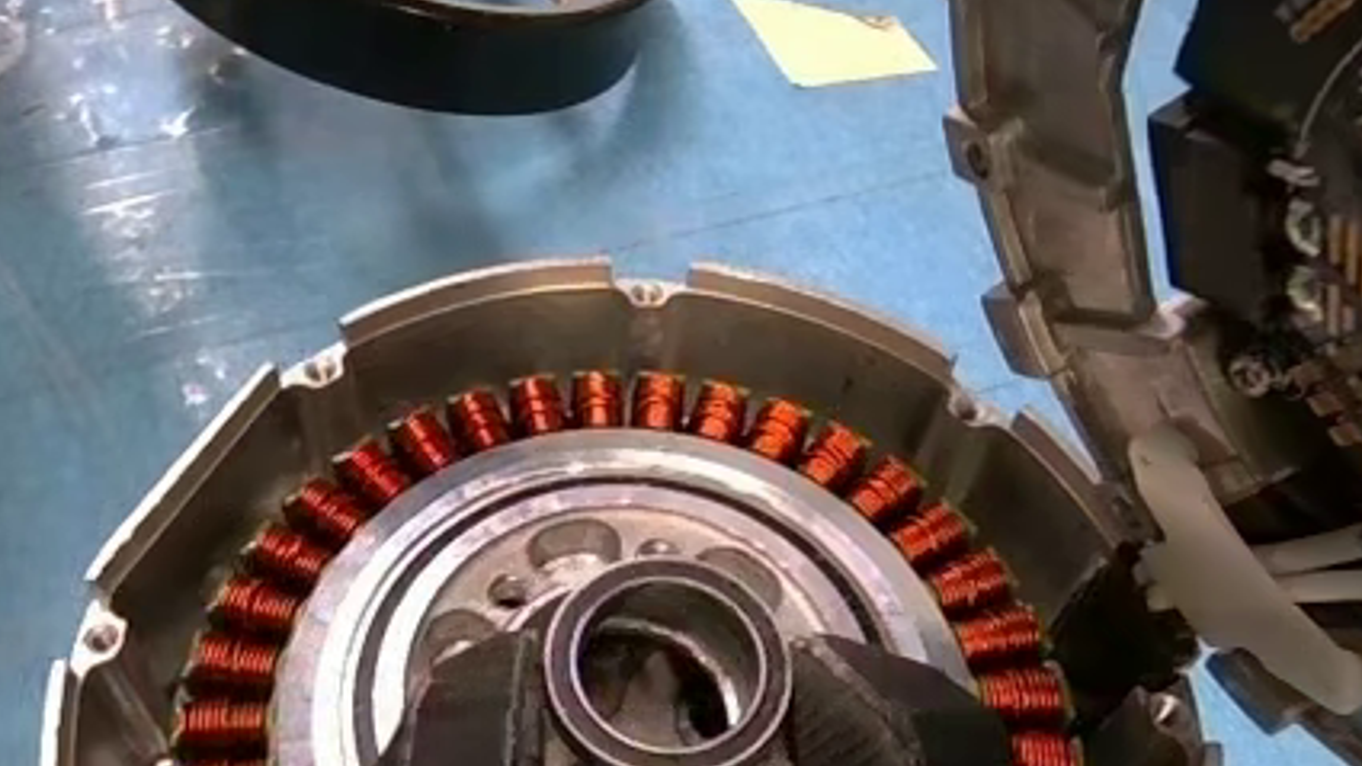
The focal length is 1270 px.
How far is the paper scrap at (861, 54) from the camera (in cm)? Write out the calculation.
Actual size: about 3.0 cm
Opposite edges: (753, 34), (933, 68)
Apparent size = sqrt((933 - 753)^2 + (68 - 34)^2) = 183 px
Depth = focal length * actual size / apparent size = 1270 * 3.0 / 183 = 20.8 cm
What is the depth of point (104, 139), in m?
0.185
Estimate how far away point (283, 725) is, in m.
0.107
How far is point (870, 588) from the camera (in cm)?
11.3
